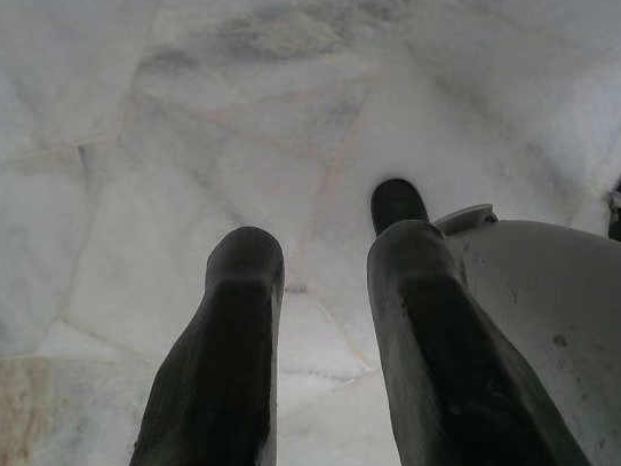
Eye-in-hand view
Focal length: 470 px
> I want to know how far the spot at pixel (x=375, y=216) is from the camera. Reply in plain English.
Close to 23.4 inches.
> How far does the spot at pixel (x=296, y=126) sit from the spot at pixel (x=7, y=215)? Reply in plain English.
The distance is about 18.0 inches.
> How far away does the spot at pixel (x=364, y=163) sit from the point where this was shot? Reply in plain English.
Estimated at 23.3 inches.
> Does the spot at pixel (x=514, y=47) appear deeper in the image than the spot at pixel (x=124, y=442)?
No.
